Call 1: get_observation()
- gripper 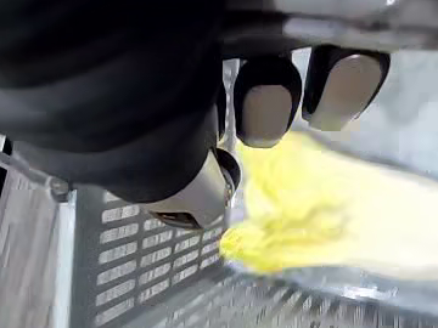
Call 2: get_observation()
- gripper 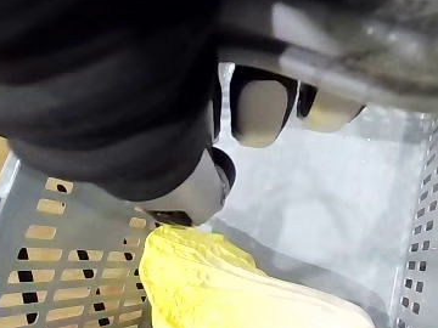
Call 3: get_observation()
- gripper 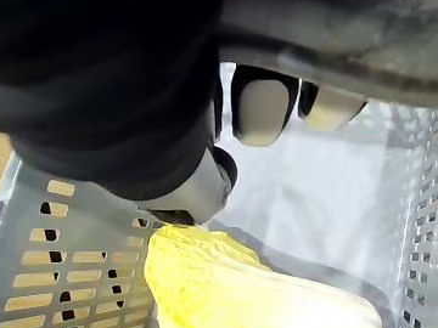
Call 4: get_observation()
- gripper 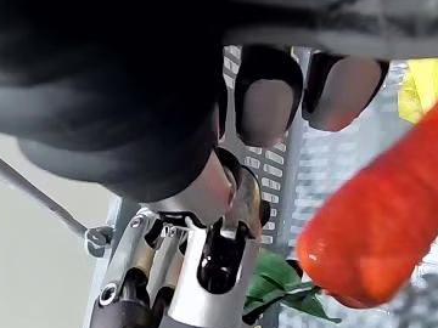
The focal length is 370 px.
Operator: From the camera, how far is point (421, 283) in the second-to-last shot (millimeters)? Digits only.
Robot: 261
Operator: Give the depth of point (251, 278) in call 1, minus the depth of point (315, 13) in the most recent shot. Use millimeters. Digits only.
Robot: 280
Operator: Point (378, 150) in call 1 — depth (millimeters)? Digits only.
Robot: 321
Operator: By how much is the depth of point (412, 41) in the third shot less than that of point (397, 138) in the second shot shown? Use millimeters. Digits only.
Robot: 283
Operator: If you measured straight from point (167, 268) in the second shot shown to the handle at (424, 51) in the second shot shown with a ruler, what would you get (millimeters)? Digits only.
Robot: 301
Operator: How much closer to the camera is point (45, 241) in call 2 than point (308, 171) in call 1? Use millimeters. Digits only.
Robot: 71
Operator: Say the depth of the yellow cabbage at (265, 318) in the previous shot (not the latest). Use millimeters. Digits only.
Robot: 317
